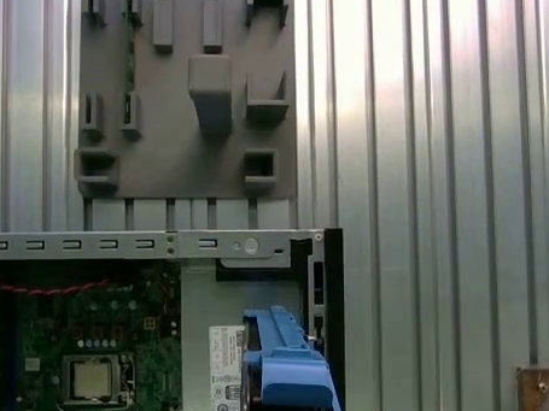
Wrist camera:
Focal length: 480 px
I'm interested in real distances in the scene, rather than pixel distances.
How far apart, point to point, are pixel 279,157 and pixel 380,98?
About 12.0 cm apart.
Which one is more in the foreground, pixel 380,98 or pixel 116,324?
Pixel 116,324 is closest.
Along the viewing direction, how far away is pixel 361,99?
Pixel 361,99 sits about 48.6 cm away.
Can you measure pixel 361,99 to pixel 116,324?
Approximately 32.1 cm.
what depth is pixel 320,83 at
Estimated at 48.4 cm.
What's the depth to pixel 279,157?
46.7 cm.
